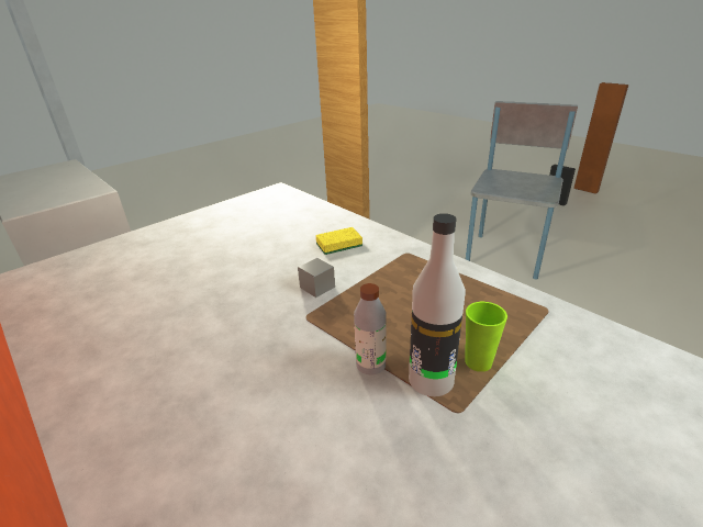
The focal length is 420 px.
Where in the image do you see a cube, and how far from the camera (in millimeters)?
(316,277), 916 millimeters

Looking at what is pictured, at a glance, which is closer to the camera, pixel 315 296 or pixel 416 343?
pixel 416 343

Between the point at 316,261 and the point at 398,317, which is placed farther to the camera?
the point at 316,261

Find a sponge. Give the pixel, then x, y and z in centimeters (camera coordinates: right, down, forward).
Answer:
[338, 240], at (-3.3, -5.9, 110.5)

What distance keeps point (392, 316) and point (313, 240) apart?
15.46 inches

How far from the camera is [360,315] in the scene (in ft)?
2.23

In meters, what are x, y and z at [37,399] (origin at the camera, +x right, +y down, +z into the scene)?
(-0.532, 0.230, 0.721)

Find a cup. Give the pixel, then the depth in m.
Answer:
(483, 335), 0.680 m

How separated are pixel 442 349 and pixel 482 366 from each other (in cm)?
13.1

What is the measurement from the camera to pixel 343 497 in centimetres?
55.7

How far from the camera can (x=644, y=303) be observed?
2.14 m

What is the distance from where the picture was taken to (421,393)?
2.282 ft

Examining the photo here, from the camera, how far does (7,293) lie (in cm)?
100.2

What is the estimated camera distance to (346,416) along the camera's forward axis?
66.6 centimetres

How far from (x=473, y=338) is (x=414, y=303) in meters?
0.14

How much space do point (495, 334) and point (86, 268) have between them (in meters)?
1.00

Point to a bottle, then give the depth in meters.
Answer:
(370, 331), 0.684 meters

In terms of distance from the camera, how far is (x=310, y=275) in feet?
3.01

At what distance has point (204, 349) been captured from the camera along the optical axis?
81.0 centimetres

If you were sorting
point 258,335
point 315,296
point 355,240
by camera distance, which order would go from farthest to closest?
1. point 355,240
2. point 315,296
3. point 258,335

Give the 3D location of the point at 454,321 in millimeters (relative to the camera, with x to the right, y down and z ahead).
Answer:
(148, 83, 614)
